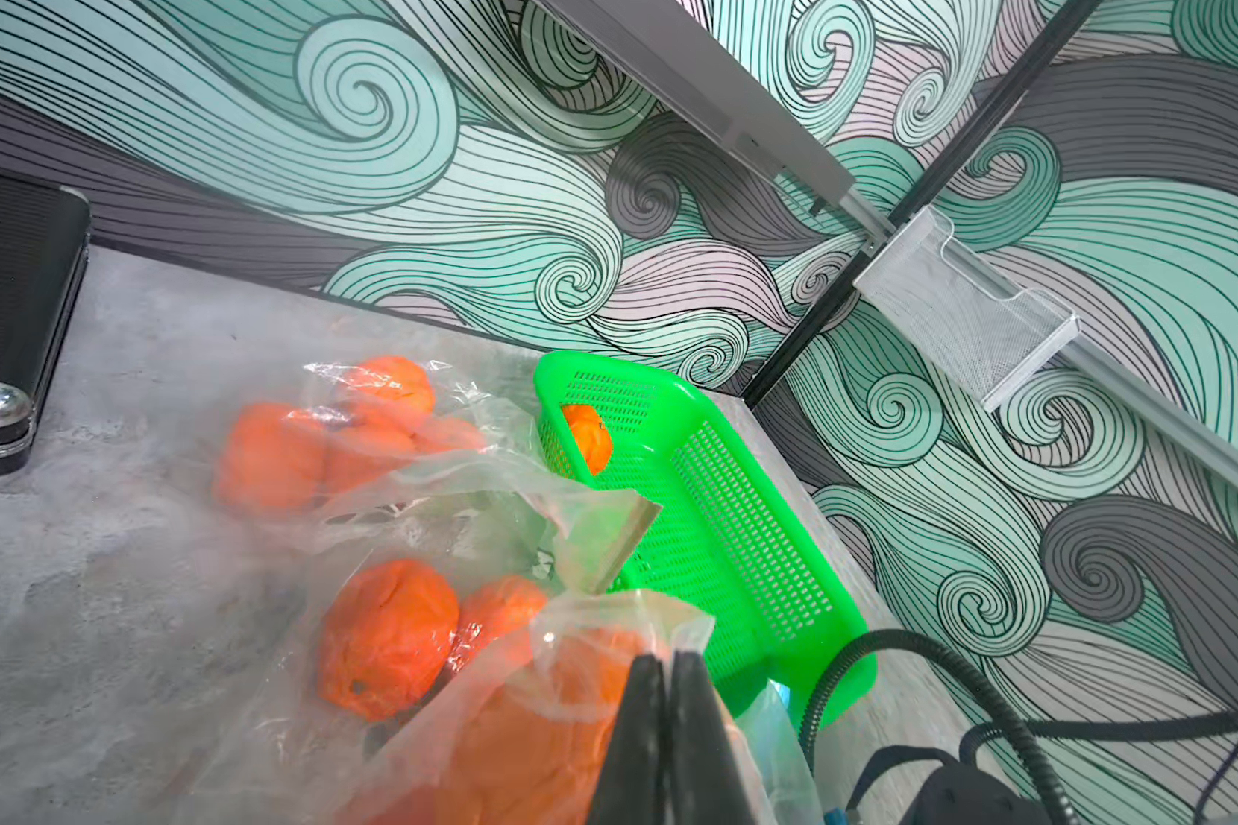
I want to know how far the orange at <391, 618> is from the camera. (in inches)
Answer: about 10.8 in
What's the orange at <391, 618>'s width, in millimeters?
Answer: about 68 mm
